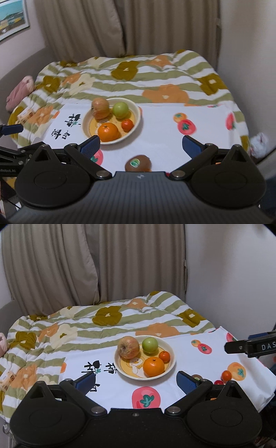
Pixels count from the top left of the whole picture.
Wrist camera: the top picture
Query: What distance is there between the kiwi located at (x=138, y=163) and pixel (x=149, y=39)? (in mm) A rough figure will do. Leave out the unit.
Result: 1307
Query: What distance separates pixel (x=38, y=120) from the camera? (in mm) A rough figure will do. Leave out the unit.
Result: 757
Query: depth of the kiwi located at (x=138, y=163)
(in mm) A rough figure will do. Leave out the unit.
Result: 279
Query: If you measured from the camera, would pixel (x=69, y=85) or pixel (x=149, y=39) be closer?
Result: pixel (x=69, y=85)
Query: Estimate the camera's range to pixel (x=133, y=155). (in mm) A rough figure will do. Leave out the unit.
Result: 334
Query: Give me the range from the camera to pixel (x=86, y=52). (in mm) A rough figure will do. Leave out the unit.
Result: 1418
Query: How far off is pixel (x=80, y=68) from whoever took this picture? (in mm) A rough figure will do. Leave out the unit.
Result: 1335
